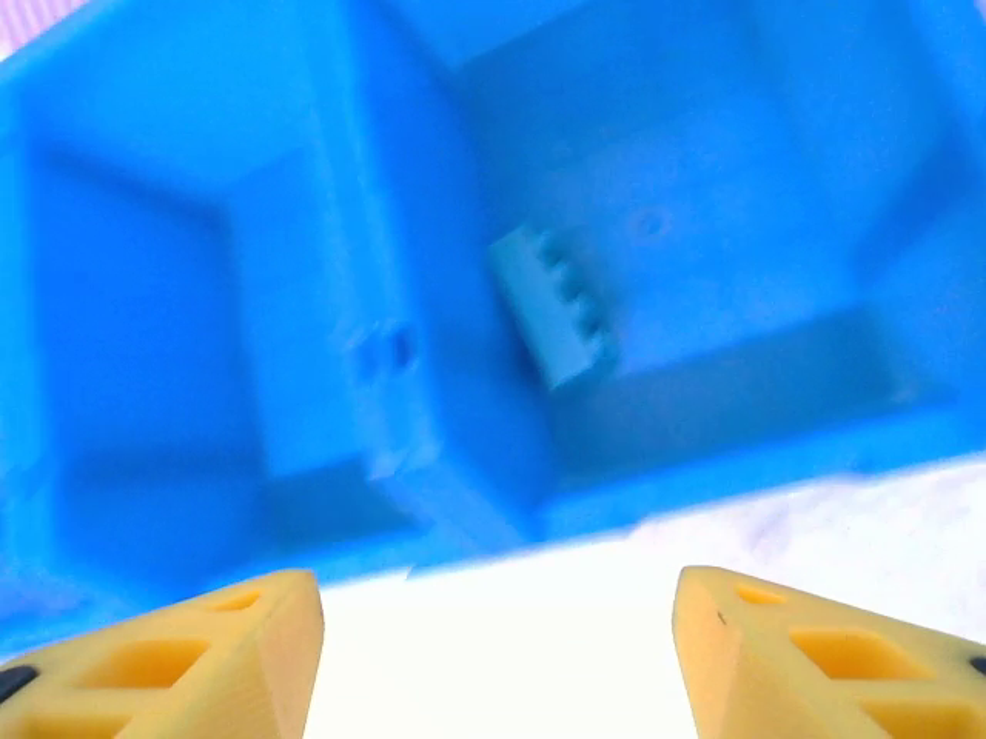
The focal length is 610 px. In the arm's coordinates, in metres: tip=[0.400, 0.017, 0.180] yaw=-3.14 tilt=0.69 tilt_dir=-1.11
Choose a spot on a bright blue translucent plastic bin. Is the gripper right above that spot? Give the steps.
Bright blue translucent plastic bin: pixel (268, 368)
Going straight down, the gripper lands at: (613, 527)
Gap right in the picture: about -0.185 m
Gap up in the picture: about 0.072 m
Picture right, in the arm's axes = (cos(yaw), sin(yaw)) = (cos(-3.14), sin(-3.14)) = (-1.000, -0.002)
Picture up, in the arm's axes = (-sin(yaw), cos(yaw)) = (0.002, -1.000)
Move = gap right * picture right + gap up * picture up = -0.185 * (-1.000, -0.002) + 0.072 * (0.002, -1.000) = (0.185, -0.072) m
New position = tip + move = (0.400, 0.017) + (0.185, -0.072) = (0.585, -0.055) m
Distance to move = sqrt(0.185^2 + (-0.072)^2) = 0.199 m
Lined up (within 0.02 m)? 0.199 >= 0.02, so no
